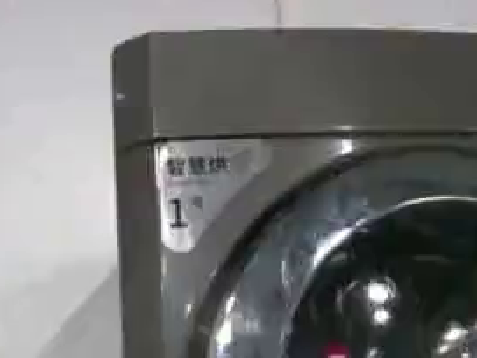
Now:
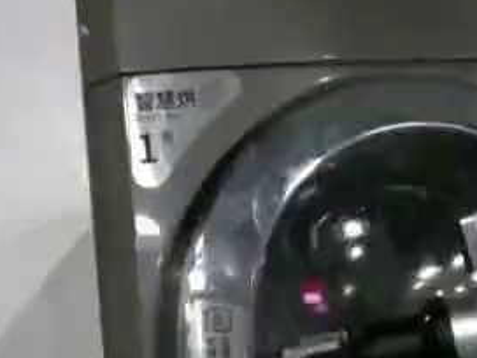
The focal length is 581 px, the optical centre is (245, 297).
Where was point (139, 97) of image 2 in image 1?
[171, 163]
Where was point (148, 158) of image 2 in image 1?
[178, 223]
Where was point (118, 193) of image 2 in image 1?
[147, 258]
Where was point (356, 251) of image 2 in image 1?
[382, 316]
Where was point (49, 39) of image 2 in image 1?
[77, 92]
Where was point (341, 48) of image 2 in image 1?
[369, 119]
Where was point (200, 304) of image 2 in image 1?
out of view
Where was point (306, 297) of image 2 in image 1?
out of view
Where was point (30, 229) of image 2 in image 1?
[49, 276]
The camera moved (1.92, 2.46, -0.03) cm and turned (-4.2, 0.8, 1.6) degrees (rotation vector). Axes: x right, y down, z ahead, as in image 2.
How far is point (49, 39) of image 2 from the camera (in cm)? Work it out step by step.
In image 1: (77, 92)
Lens distortion: small
Corrected for the turn = (77, 92) rotated by (4.2, -0.8, -1.6) degrees = (57, 47)
Disparity in x = 57 - 49 = 8 px, too small to triangulate
Depth by eye ~ 145.9 cm
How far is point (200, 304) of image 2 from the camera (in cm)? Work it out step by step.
In image 1: out of view, so can't triangulate
Depth by eye ~ 55.5 cm
